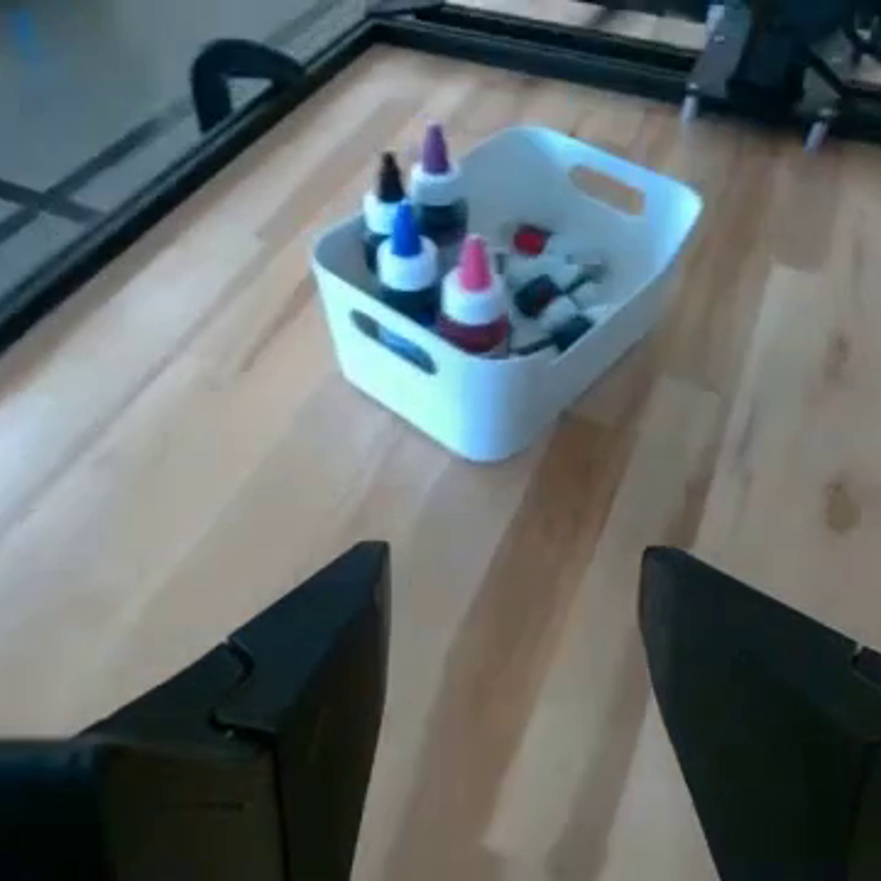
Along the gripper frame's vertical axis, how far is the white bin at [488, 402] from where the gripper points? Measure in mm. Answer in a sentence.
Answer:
Shift 59 mm down.
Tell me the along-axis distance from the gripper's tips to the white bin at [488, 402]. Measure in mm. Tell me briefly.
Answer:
Around 288 mm forward.
